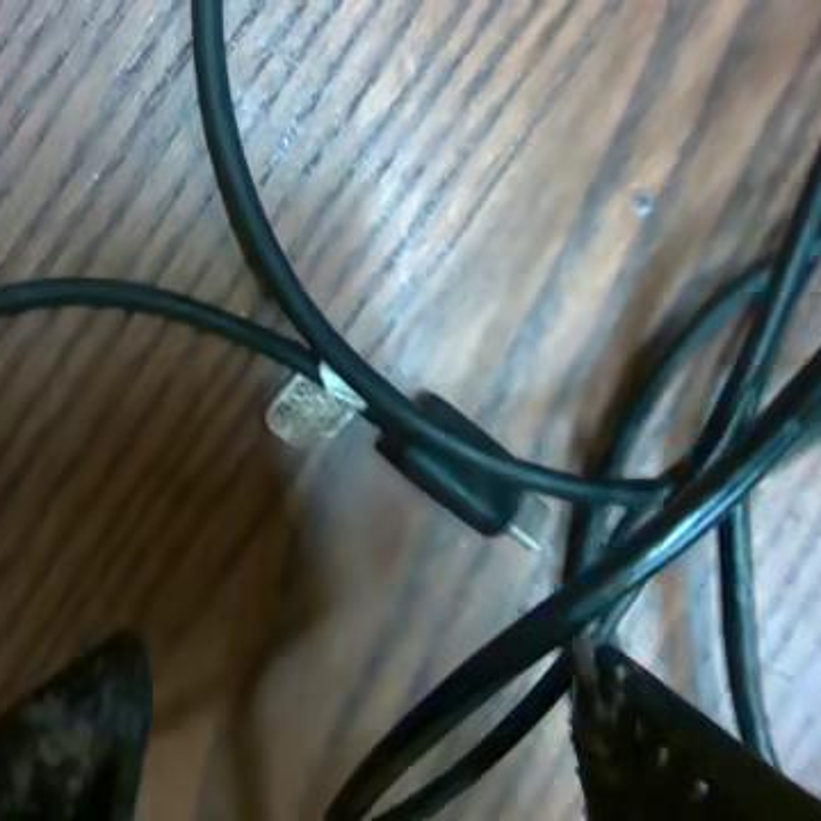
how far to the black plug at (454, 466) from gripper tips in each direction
Move the gripper 1.3 cm to the right, 1.5 cm up and 2.7 cm forward.
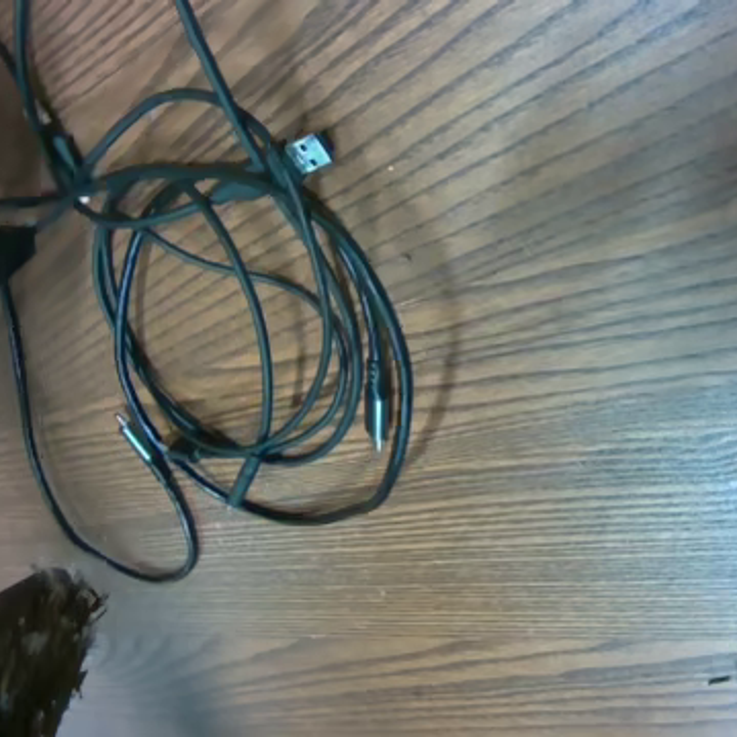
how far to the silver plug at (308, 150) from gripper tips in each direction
Move the gripper 4.3 cm to the left, 4.4 cm up and 16.7 cm forward.
